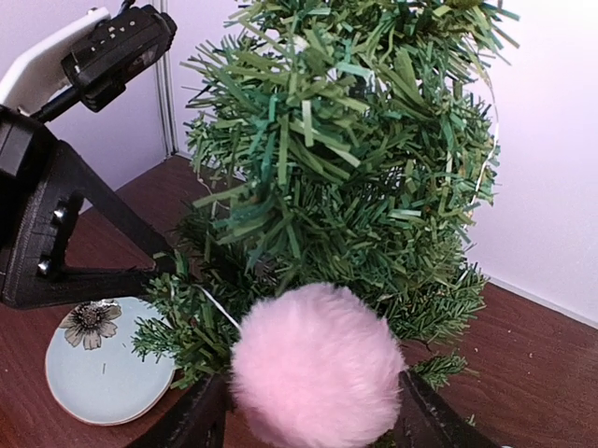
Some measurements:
> The point at [553, 203] from the point at [396, 45], distance? Answer in mm.
About 518 mm, straight-line.
> How much distance separates the camera from the point at [168, 61]? Answer in mm.
Depth: 657 mm.
> Estimate depth: the point at [553, 203]. Answer in mm.
I'd estimate 420 mm.
